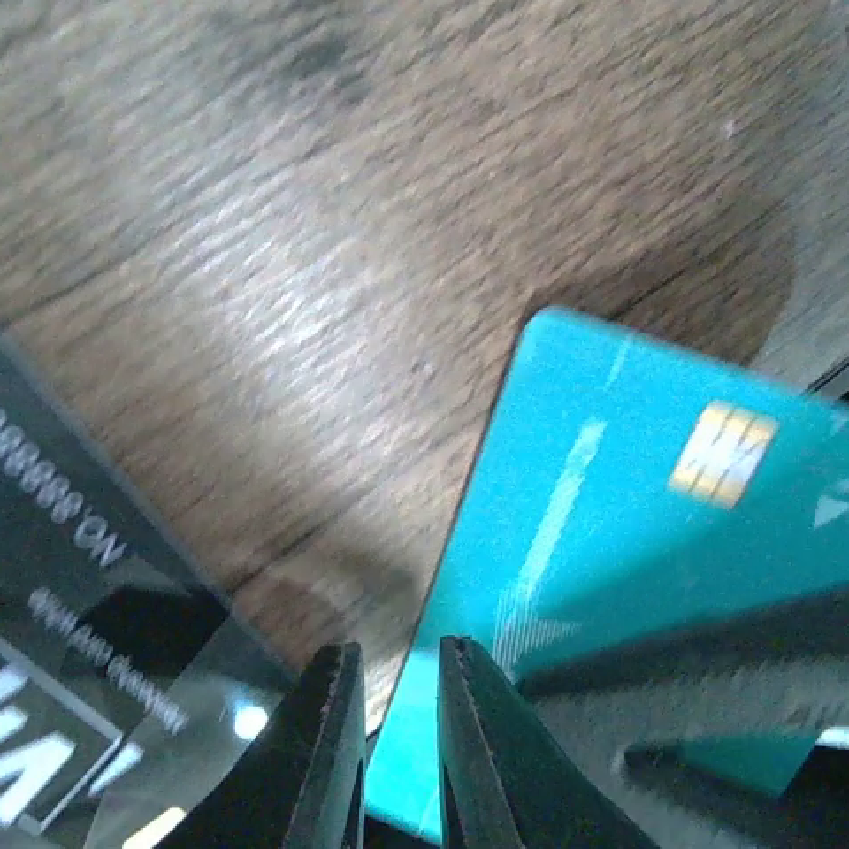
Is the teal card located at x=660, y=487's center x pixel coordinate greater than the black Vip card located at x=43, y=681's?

yes

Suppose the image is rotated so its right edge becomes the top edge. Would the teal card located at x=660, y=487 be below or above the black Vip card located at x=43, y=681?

above

